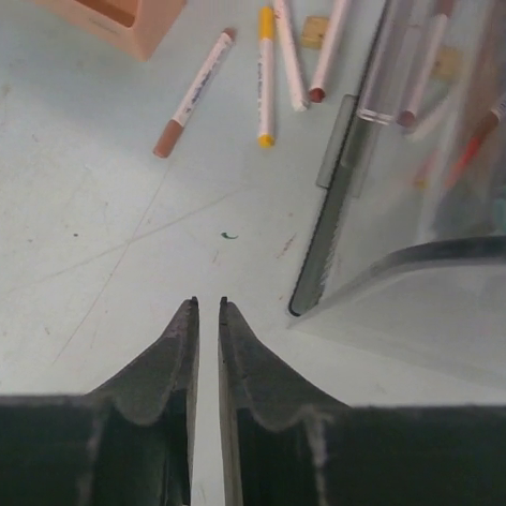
Q: which side of the image does the white marker at (293, 54) need to move toward to line up with the gripper? Format: JSON
A: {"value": "left"}
Q: Which direction should the gripper move sideways to line up with the small tan block at (314, 24)? Format: JSON
A: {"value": "right"}
